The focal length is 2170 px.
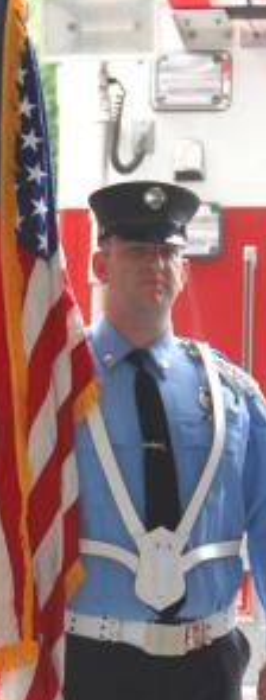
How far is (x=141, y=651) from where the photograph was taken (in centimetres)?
454

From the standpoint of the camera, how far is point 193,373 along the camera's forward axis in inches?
188

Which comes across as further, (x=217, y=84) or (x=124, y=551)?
(x=217, y=84)

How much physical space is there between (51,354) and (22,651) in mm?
633

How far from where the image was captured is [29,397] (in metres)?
4.56

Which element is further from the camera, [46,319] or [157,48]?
[157,48]

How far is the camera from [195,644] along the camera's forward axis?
4.57 m

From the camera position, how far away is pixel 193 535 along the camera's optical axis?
4576mm

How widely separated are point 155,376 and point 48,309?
0.27 meters

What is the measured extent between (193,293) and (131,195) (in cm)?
358

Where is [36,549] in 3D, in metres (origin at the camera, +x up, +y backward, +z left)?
(-0.42, -4.51, 0.20)

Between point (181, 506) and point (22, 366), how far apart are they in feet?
1.47

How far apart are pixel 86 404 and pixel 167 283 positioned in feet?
1.07

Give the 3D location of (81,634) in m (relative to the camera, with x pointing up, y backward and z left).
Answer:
(-0.60, -4.56, 0.11)

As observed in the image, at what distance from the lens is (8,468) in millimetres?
4570

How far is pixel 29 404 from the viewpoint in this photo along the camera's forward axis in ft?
15.0

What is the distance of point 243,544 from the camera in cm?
529

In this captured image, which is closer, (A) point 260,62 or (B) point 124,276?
(B) point 124,276

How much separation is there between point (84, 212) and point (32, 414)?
12.8 feet

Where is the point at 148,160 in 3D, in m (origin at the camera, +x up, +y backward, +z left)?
(0.72, -8.32, -0.06)

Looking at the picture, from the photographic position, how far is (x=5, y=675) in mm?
4499
